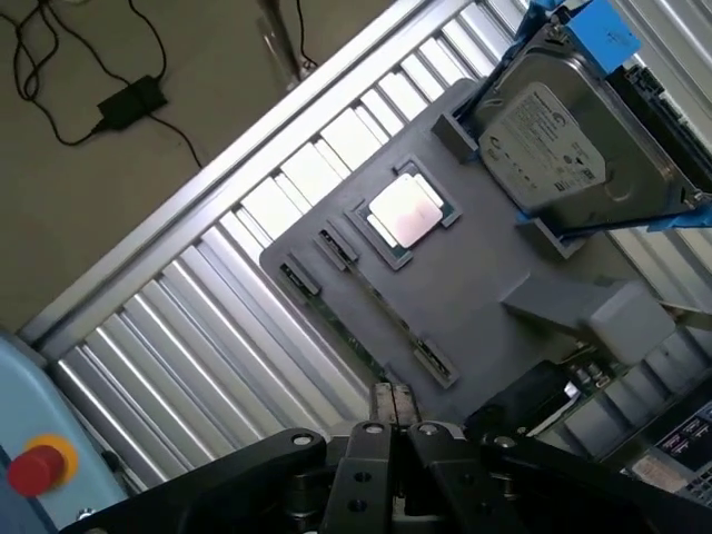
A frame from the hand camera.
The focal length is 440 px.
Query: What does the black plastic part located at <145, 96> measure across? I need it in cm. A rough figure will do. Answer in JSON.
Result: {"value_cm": 9}
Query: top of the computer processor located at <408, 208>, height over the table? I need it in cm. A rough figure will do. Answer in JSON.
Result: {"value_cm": 2}
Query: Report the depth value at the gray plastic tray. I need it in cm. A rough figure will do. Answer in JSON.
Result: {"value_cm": 32}
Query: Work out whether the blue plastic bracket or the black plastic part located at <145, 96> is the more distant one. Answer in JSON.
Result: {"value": "black plastic part"}
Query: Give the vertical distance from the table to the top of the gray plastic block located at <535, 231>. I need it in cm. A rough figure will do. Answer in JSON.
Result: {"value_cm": 5}
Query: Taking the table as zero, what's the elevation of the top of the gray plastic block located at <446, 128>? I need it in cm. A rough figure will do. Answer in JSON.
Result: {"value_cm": 5}
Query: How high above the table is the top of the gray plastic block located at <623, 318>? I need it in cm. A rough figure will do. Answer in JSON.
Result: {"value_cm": 15}
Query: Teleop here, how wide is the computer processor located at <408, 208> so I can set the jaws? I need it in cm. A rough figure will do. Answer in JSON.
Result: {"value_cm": 5}
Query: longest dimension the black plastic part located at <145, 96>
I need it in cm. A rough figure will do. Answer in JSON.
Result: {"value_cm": 18}
